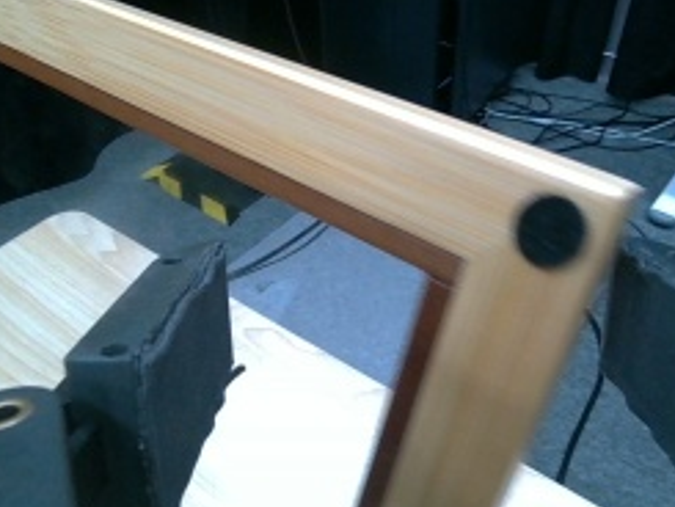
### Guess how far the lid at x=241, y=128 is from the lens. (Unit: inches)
around 3.7 inches

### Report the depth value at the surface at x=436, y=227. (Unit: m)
around 0.078 meters

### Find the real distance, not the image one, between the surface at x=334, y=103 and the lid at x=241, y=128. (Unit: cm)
around 1.9 centimeters

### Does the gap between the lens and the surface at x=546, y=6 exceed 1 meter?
yes

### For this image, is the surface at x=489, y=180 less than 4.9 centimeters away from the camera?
no

